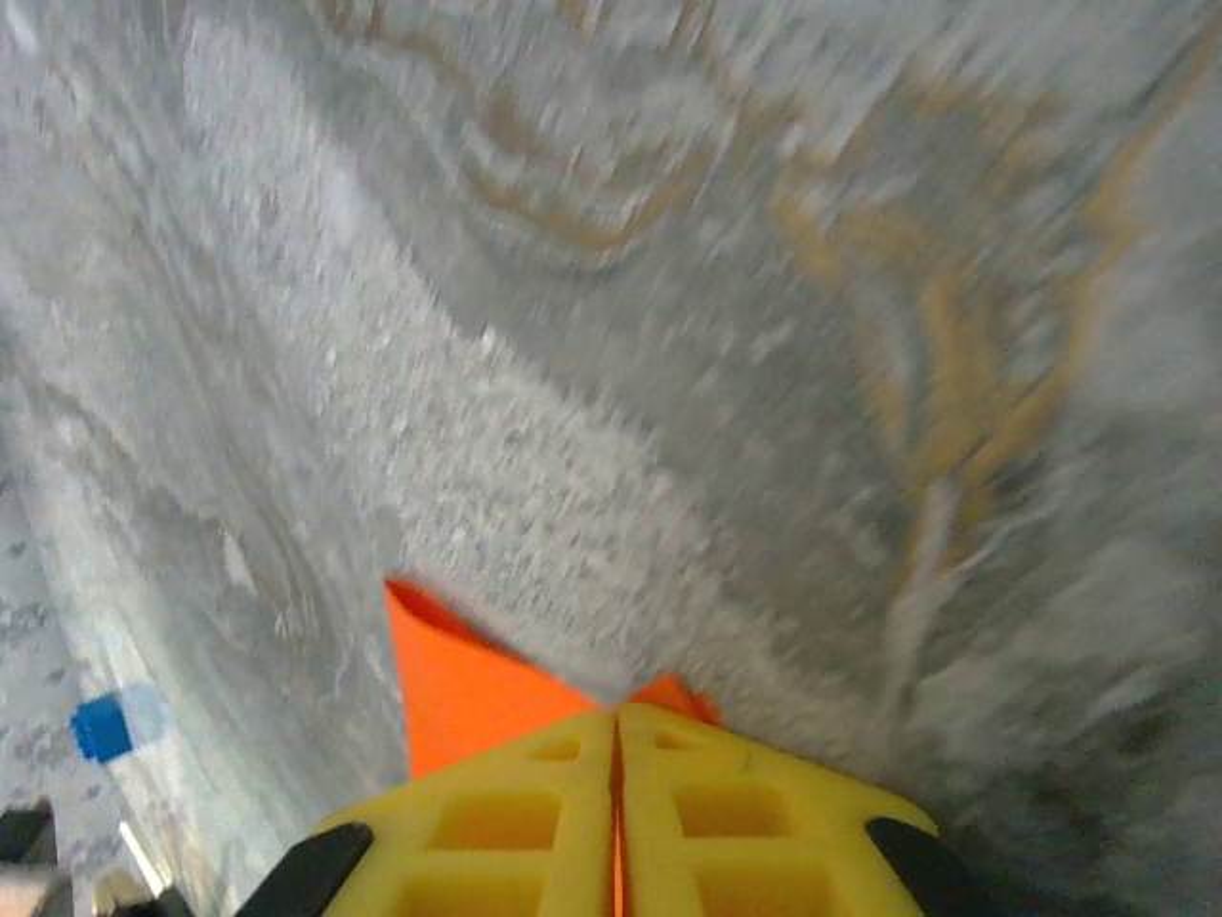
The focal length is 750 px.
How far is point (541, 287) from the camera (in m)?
0.09
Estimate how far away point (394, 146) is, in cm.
10.0
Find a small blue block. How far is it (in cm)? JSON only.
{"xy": [100, 726], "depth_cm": 46.4}
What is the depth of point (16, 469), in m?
0.56
